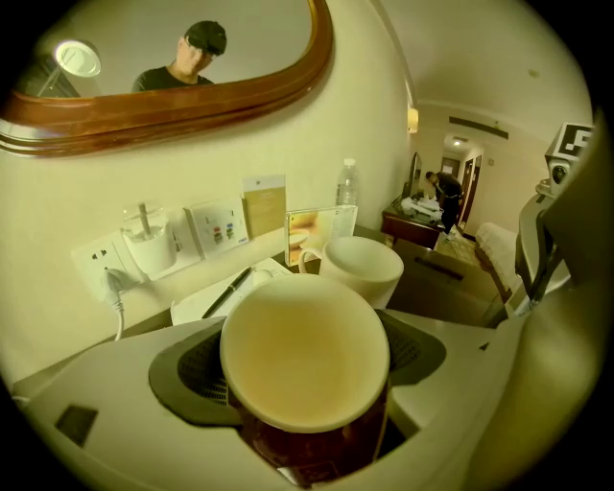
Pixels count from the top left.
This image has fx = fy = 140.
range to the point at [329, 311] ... 98 millimeters
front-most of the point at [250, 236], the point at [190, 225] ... the point at [190, 225]
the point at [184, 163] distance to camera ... 152 millimeters
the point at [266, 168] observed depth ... 254 millimeters
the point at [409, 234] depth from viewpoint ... 944 millimeters
